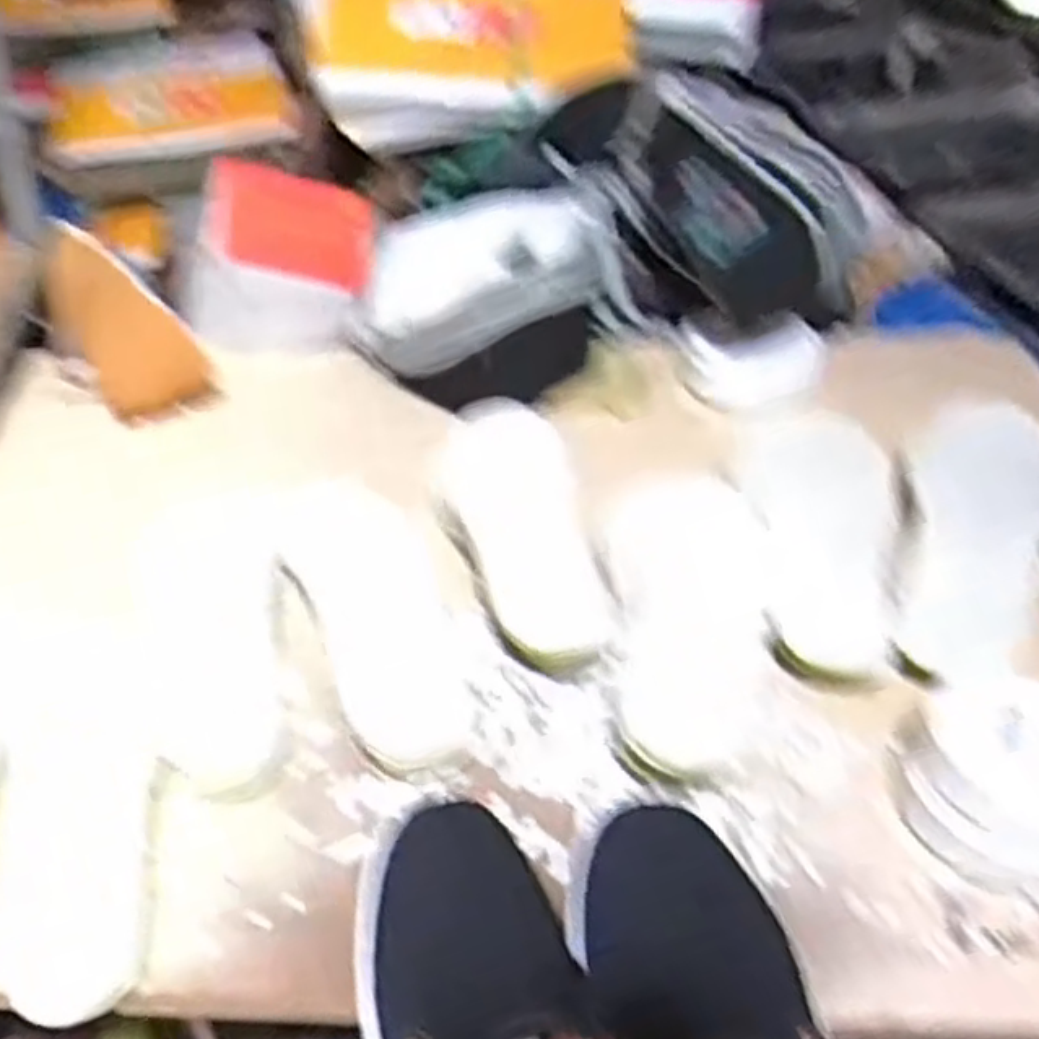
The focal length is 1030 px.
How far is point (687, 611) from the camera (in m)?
0.634
